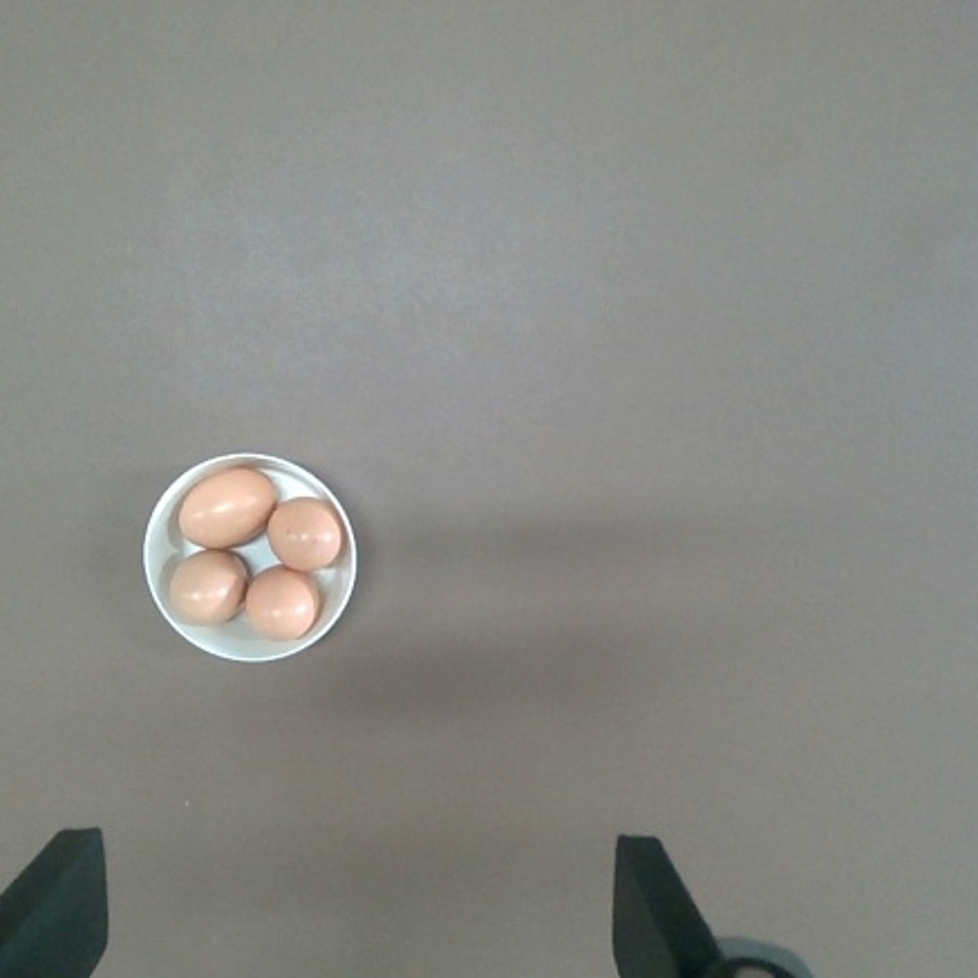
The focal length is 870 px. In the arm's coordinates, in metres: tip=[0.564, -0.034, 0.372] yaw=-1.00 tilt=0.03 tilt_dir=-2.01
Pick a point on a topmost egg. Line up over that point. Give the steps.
Topmost egg: pixel (224, 513)
Spot straight below the gripper: (393, 551)
Error right in the image ≈ -0.094 m
Error up in the image ≈ 0.029 m
Image right, in the arm's axes = (cos(yaw), sin(yaw)) = (cos(-1.00), sin(-1.00)) = (0.540, -0.841)
Image up, in the arm's axes = (-sin(yaw), cos(yaw)) = (0.841, 0.540)
Move = error right × image right + error up × image up = -0.094 × (0.540, -0.841) + 0.029 × (0.841, 0.540) = (-0.026, 0.095) m
New position = tip + move = (0.564, -0.034) + (-0.026, 0.095) = (0.538, 0.061) m
Distance to move = √((-0.026)² + 0.095²) = 0.098 m
Lined up to begin with (within 0.02 m)? 0.098 ≥ 0.02, so no
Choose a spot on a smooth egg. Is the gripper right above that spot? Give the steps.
Smooth egg: pixel (283, 598)
Spot straight below the gripper: (393, 551)
Error right in the image ≈ -0.062 m
Error up in the image ≈ -0.019 m
Image right, in the arm's axes = (cos(yaw), sin(yaw)) = (cos(-1.00), sin(-1.00)) = (0.540, -0.841)
Image up, in the arm's axes = (-sin(yaw), cos(yaw)) = (0.841, 0.540)
Move = error right × image right + error up × image up = -0.062 × (0.540, -0.841) + (-0.019) × (0.841, 0.540) = (-0.049, 0.042) m
New position = tip + move = (0.564, -0.034) + (-0.049, 0.042) = (0.515, 0.008) m
Distance to move = √((-0.049)² + 0.042²) = 0.065 m
Lined up (within 0.02 m)? 0.065 ≥ 0.02, so no
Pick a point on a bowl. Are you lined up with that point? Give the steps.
Bowl: pixel (233, 638)
Spot straight below the gripper: (393, 551)
Error right in the image ≈ -0.092 m
Error up in the image ≈ -0.043 m
Image right, in the arm's axes = (cos(yaw), sin(yaw)) = (cos(-1.00), sin(-1.00)) = (0.540, -0.841)
Image up, in the arm's axes = (-sin(yaw), cos(yaw)) = (0.841, 0.540)
Move = error right × image right + error up × image up = -0.092 × (0.540, -0.841) + (-0.043) × (0.841, 0.540) = (-0.086, 0.054) m
New position = tip + move = (0.564, -0.034) + (-0.086, 0.054) = (0.478, 0.020) m
Distance to move = √((-0.086)² + 0.054²) = 0.102 m
Lined up (within 0.02 m)? 0.102 ≥ 0.02, so no
